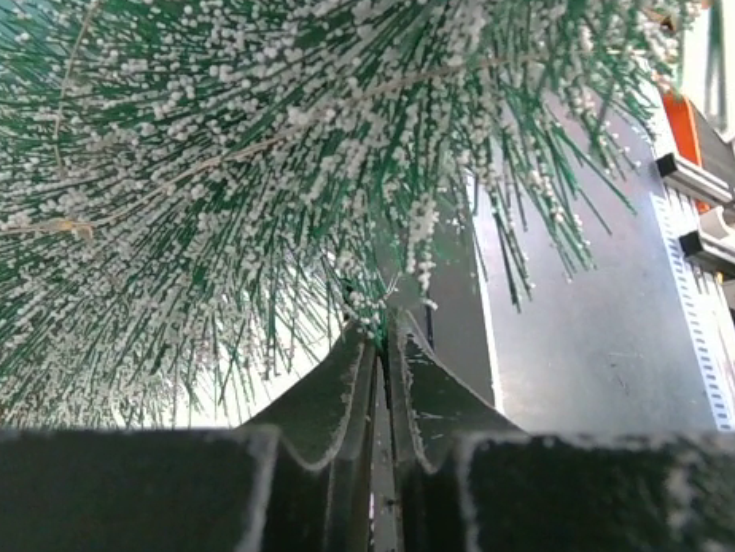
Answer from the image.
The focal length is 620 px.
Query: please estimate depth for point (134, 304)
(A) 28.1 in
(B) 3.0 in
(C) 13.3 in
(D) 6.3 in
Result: (D) 6.3 in
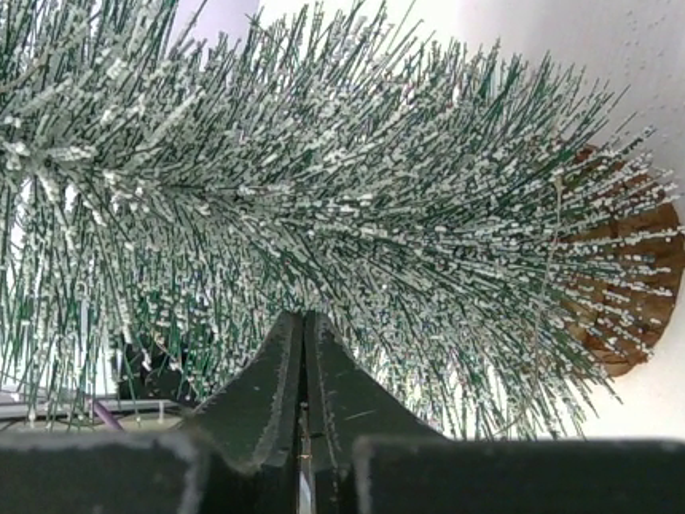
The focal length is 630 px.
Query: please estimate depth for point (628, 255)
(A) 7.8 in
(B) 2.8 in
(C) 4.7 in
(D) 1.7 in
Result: (A) 7.8 in
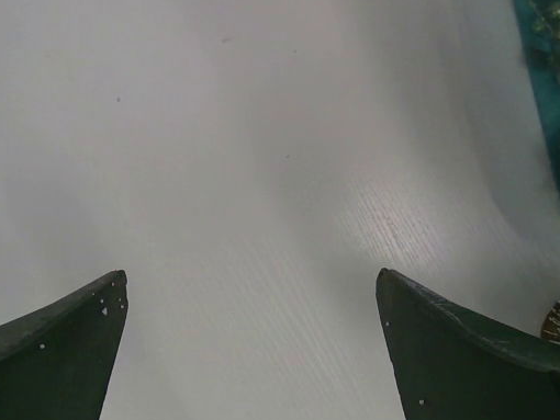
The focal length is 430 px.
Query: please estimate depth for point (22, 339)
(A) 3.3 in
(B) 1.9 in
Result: (A) 3.3 in
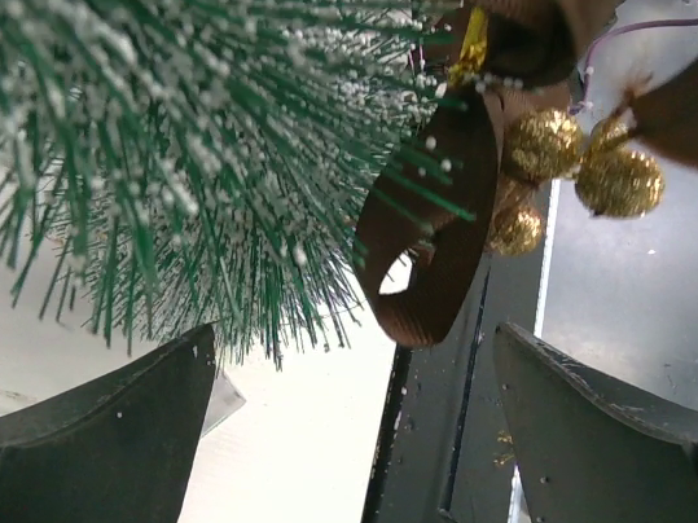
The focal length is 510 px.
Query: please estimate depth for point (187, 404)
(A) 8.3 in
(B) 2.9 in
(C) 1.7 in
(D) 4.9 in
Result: (D) 4.9 in
